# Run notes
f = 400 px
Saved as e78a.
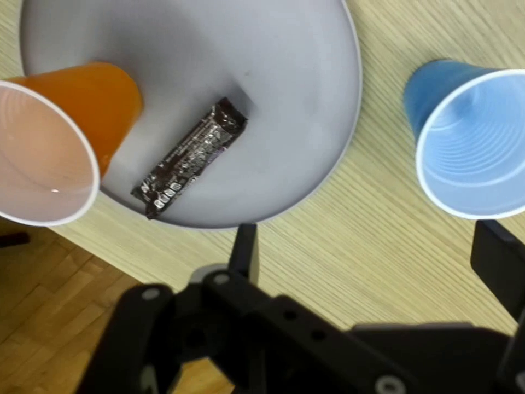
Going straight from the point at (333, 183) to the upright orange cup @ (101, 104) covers 20.4 centimeters.
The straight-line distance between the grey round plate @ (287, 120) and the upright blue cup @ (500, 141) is 16.3 centimeters.
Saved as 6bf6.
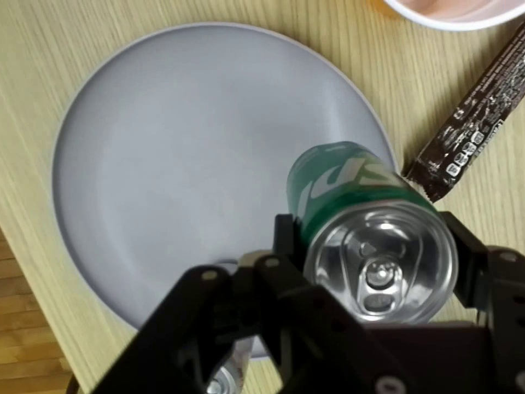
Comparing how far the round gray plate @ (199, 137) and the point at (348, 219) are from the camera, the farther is the round gray plate @ (199, 137).
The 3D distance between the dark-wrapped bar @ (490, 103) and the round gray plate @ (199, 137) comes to 20.1 centimeters.
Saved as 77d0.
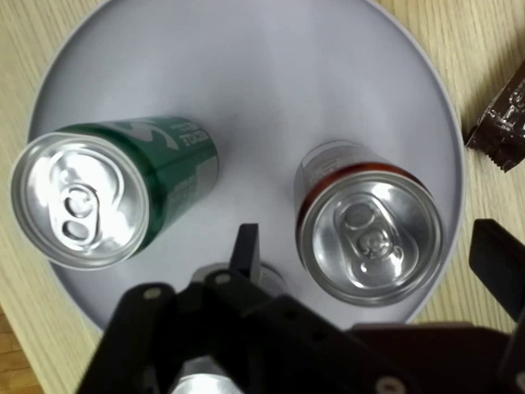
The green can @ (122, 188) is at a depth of 15.0 centimeters.
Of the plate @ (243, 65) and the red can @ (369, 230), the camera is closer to the red can.
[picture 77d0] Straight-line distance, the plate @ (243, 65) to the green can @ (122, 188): 12.1 centimeters.
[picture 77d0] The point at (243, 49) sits 23.4 centimeters from the camera.
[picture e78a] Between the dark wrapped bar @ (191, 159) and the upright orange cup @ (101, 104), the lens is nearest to the upright orange cup.
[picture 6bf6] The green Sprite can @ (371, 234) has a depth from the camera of 13.7 centimeters.
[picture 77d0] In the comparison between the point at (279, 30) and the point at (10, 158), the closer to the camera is the point at (279, 30).
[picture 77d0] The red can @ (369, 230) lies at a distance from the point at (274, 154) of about 11.5 centimeters.
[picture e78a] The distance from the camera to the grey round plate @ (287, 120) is 33.8 centimeters.
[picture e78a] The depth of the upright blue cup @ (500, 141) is 27.2 centimeters.
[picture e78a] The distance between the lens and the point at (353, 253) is 40.8 centimeters.
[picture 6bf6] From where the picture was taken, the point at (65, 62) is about 30.1 centimeters away.
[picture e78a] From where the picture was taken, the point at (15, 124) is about 27.8 centimeters away.
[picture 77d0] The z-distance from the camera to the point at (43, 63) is 25.4 centimeters.
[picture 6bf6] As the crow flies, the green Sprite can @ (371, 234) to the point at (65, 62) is 26.9 centimeters.
